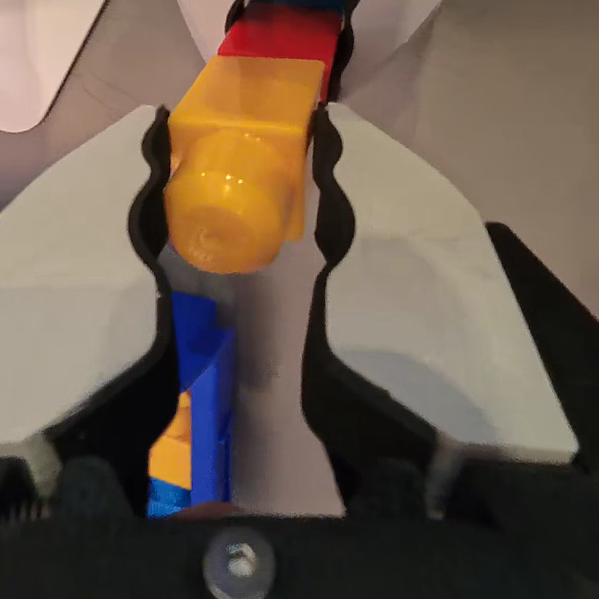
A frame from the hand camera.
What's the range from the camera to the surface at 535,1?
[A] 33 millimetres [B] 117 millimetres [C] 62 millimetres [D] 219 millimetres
[D] 219 millimetres
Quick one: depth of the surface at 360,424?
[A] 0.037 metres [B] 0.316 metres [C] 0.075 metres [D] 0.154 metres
[C] 0.075 metres
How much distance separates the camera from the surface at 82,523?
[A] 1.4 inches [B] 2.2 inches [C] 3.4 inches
[B] 2.2 inches
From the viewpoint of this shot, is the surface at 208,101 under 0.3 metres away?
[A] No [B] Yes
[B] Yes
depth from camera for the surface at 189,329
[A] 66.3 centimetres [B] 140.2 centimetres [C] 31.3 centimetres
[C] 31.3 centimetres
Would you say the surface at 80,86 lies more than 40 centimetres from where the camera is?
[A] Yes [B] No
[B] No
